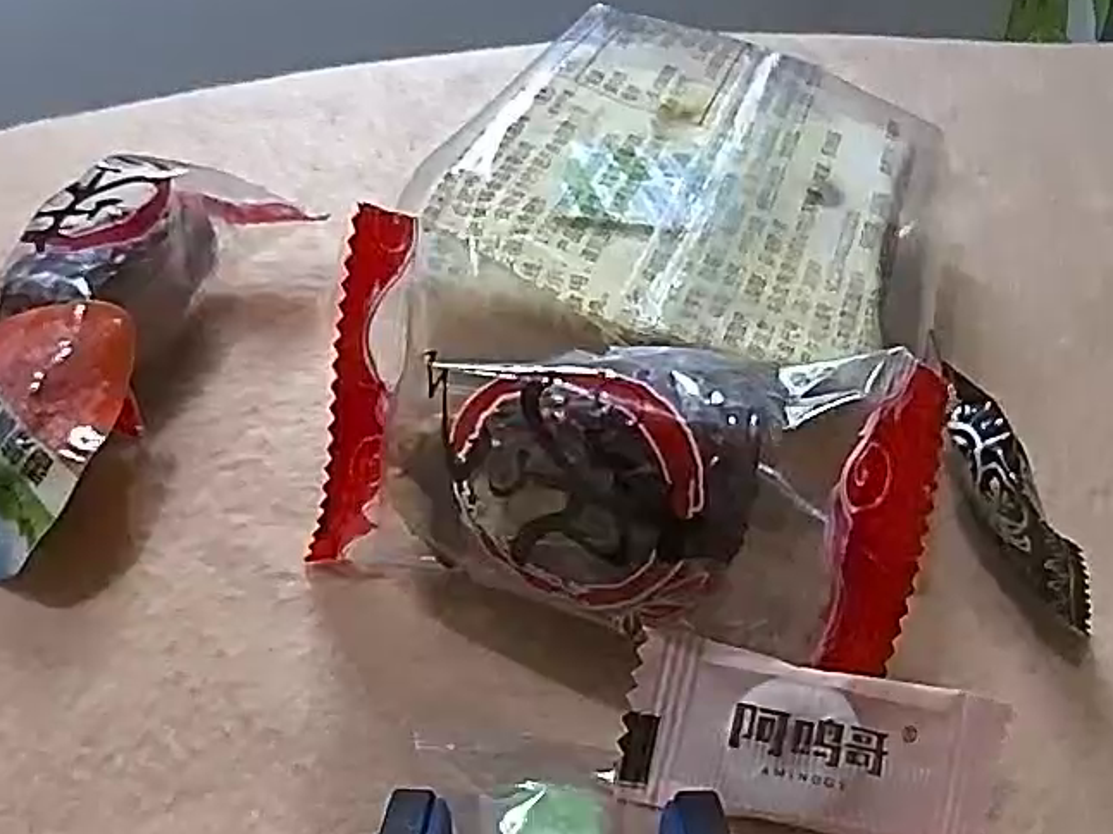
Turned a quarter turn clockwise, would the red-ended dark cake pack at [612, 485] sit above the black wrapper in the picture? yes
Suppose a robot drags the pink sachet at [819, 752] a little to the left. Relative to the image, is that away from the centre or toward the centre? toward the centre
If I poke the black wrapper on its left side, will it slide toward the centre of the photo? no
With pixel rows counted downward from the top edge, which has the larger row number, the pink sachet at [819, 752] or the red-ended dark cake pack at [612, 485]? the pink sachet
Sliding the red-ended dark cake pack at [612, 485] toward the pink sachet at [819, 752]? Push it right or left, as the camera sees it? right
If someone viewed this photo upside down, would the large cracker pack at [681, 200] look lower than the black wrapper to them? yes
